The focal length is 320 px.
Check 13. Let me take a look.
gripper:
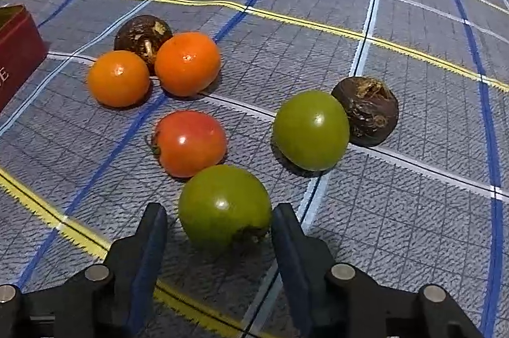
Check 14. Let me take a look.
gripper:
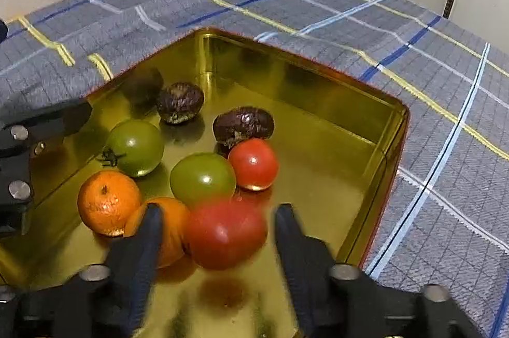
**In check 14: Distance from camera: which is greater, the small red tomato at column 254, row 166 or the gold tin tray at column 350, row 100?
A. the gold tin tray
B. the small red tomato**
A

